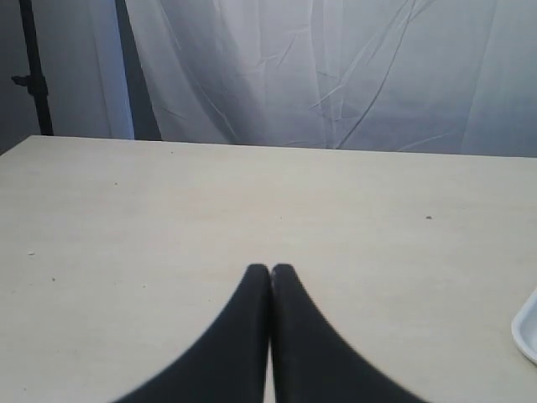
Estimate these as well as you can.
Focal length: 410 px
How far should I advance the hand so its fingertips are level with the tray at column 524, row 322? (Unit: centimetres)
18.6 cm
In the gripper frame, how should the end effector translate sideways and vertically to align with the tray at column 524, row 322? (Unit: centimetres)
Right 21.5 cm, down 16.1 cm
